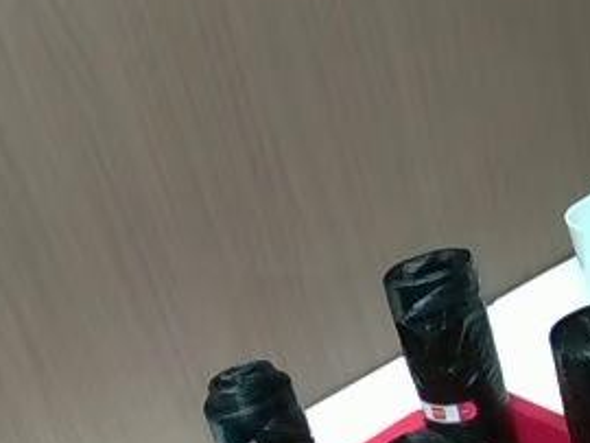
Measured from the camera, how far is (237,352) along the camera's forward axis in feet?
2.05

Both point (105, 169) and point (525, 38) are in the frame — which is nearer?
point (105, 169)

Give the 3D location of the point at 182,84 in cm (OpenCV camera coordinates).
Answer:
(-7.5, -9.1, 56.8)

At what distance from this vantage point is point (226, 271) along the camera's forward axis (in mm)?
608

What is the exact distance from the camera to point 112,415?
22.99 inches

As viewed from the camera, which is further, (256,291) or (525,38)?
(525,38)

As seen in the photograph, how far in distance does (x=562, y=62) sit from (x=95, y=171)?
0.40 meters

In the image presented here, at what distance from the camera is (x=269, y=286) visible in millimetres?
627

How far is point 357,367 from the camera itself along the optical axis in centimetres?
68.1

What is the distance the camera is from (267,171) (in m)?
0.61

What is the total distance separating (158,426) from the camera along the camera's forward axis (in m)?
0.60

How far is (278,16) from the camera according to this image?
593 millimetres

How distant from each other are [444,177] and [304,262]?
0.14 metres

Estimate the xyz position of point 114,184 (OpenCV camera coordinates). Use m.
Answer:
(-0.118, -0.024, 0.557)

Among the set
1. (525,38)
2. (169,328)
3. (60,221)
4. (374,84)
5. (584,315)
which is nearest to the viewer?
(584,315)

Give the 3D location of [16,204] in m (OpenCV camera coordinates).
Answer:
(-0.173, -0.011, 0.528)

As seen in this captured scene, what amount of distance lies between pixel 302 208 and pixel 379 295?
0.337ft

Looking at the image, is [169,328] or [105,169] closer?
[105,169]

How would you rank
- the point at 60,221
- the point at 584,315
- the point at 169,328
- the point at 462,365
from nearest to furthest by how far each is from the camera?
the point at 584,315
the point at 462,365
the point at 60,221
the point at 169,328

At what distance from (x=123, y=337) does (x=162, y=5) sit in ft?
0.73

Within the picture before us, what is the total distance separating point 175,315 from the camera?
1.949ft

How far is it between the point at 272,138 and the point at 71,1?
166 mm

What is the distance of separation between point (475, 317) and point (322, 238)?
0.23 meters
